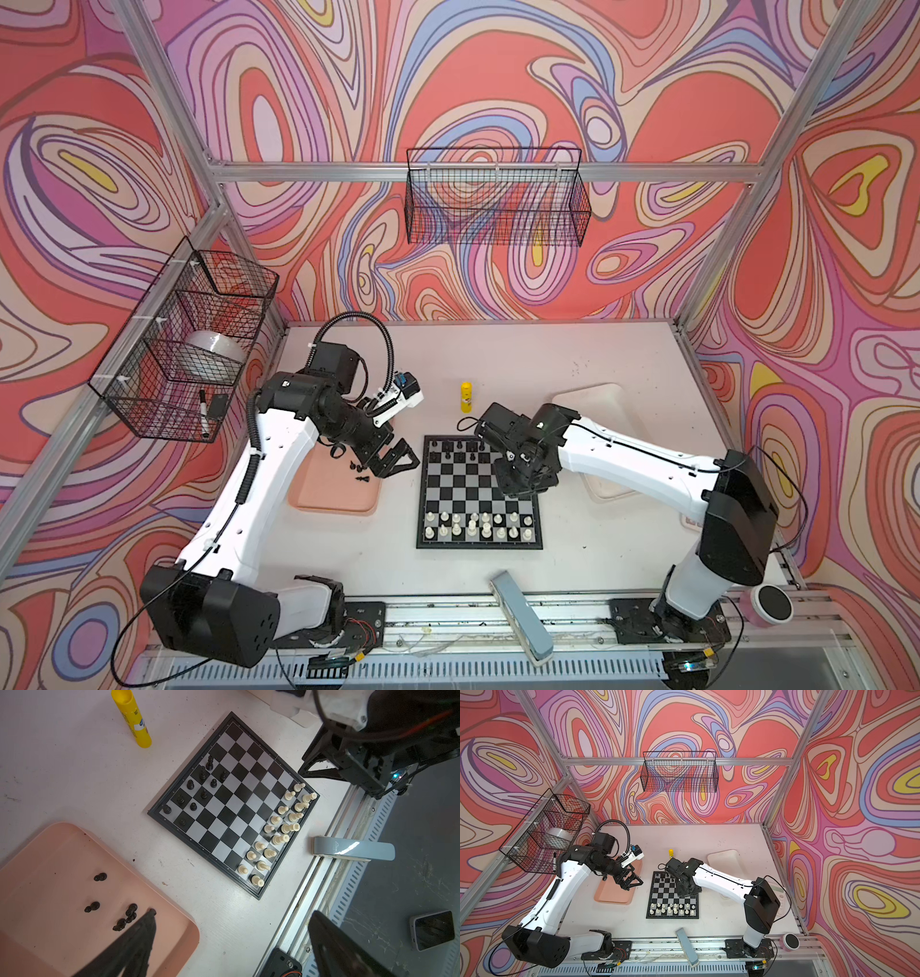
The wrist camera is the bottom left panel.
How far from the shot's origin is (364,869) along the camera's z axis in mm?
388

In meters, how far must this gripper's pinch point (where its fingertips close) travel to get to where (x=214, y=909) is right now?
0.23

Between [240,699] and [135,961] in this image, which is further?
[240,699]

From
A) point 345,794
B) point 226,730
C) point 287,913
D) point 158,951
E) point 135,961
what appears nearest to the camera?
point 135,961

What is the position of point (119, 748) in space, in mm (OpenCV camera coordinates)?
(-201, -139, 288)

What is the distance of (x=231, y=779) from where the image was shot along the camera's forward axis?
0.31 metres

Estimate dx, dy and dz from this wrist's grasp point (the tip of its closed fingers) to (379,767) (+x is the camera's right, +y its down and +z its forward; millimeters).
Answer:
(146, -110, 64)

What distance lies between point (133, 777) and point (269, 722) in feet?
1.00

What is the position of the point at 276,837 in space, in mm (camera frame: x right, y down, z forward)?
(87, 12, 312)

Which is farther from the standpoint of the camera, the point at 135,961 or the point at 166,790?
the point at 166,790

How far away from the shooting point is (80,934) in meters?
0.25

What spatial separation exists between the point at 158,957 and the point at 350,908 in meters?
0.41

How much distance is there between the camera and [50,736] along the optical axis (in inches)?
10.47

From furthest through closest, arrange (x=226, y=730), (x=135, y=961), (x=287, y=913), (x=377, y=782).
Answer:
1. (x=287, y=913)
2. (x=226, y=730)
3. (x=377, y=782)
4. (x=135, y=961)

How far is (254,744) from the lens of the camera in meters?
0.33

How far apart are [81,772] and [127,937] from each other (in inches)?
12.52

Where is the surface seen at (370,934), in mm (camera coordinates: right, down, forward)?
(326, 226, 376)

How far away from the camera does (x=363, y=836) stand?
0.40m

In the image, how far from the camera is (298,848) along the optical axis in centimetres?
35.5

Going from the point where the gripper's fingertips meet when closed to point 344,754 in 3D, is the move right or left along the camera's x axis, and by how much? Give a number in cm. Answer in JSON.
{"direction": "right", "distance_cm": 10.5}

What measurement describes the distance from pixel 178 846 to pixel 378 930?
0.50m

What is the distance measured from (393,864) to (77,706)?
746 millimetres

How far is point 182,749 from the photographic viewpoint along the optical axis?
314 mm

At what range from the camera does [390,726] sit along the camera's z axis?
0.14 m

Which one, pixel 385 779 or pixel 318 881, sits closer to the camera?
pixel 385 779

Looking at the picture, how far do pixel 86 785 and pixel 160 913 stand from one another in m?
0.24

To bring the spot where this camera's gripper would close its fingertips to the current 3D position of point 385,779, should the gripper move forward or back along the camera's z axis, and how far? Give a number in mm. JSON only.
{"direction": "forward", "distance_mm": 68}
